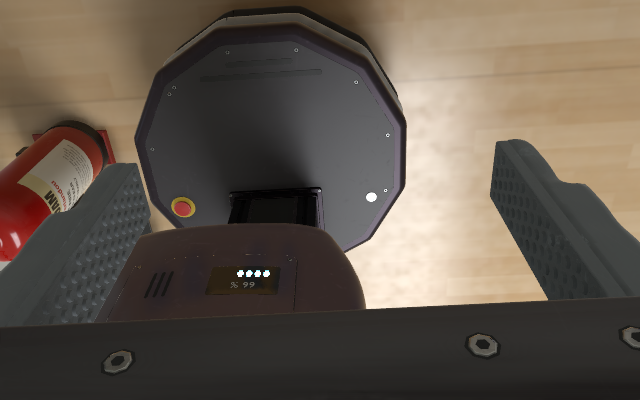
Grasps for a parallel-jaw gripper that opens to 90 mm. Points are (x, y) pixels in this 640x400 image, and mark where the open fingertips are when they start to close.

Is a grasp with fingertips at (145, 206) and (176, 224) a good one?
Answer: No

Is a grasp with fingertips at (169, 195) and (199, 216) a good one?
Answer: Yes

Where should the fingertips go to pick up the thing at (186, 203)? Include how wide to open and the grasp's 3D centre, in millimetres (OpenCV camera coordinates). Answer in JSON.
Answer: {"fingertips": [[168, 202], [196, 213]], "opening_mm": 59, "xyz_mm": [-273, 16, 1017]}

